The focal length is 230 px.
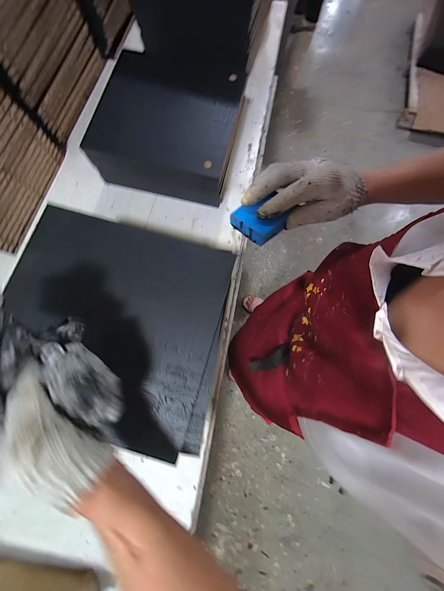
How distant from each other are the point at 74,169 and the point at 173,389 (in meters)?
0.589

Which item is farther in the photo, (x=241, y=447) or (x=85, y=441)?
(x=241, y=447)

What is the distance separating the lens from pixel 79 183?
0.554m

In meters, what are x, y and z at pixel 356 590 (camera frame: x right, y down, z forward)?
(0.636, 1.398, 1.084)

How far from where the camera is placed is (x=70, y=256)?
0.315 m

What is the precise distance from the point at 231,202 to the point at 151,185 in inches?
7.46

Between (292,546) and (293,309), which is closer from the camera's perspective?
(293,309)

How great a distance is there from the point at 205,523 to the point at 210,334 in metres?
1.313

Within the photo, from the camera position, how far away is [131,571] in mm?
173

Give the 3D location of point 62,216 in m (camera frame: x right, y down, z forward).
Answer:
(-0.225, -0.111, 0.322)

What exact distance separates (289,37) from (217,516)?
10.016 ft

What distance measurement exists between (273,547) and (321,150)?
2.277 metres

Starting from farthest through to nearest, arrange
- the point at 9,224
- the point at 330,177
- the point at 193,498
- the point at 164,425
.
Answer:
the point at 9,224 → the point at 193,498 → the point at 164,425 → the point at 330,177

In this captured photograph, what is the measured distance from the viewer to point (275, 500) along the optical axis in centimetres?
114.7

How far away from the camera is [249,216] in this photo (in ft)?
0.859

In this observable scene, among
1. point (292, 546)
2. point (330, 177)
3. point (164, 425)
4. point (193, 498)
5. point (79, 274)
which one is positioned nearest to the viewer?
point (330, 177)

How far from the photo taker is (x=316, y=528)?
112.7 centimetres

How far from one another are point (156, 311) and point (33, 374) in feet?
0.465

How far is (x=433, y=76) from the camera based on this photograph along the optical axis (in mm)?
1540

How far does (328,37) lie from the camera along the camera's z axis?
1.773 m

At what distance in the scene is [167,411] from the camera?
27.3 centimetres

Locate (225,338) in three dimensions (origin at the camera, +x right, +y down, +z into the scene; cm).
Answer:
(0.8, 9.1, 48.5)

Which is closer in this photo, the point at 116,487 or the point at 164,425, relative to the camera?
the point at 116,487
